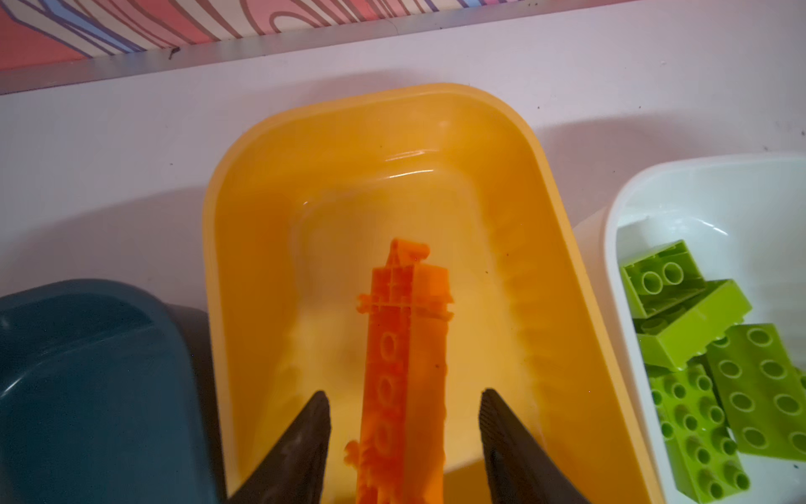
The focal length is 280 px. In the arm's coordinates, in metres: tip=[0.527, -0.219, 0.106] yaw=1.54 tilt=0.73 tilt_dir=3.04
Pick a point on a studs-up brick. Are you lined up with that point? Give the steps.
Studs-up brick: at (701, 447)
Spot straight below the gripper: (402, 406)
Offset right in the image ~ 0.170 m
Offset up in the image ~ -0.037 m
Image right, in the arm's axes = (cos(yaw), sin(yaw)) = (cos(1.54), sin(1.54)) = (0.031, 1.000)
Image up, in the arm's axes = (-sin(yaw), cos(yaw)) = (-1.000, 0.031)
Move = offset right * image right + offset up * image up = 0.170 * (0.031, 1.000) + (-0.037) * (-1.000, 0.031) = (0.042, 0.169) m
New position = tip + move = (0.527, -0.219) + (0.042, 0.169) = (0.569, -0.050) m
Length of the move = sqrt(0.042**2 + 0.169**2) = 0.174 m
Lined up (within 0.02 m)? 0.174 >= 0.02, so no
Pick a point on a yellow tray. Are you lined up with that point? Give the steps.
Yellow tray: at (421, 163)
Spot straight below the gripper: (402, 406)
Offset right in the image ~ 0.017 m
Offset up in the image ~ 0.127 m
Image right, in the arm's axes = (cos(yaw), sin(yaw)) = (cos(1.54), sin(1.54)) = (0.031, 1.000)
Image up, in the arm's axes = (-sin(yaw), cos(yaw)) = (-1.000, 0.031)
Move = offset right * image right + offset up * image up = 0.017 * (0.031, 1.000) + 0.127 * (-1.000, 0.031) = (-0.126, 0.021) m
New position = tip + move = (0.527, -0.219) + (-0.126, 0.021) = (0.401, -0.198) m
Length of the move = sqrt((-0.126)**2 + 0.021**2) = 0.128 m
Lined up (within 0.02 m)? 0.128 >= 0.02, so no
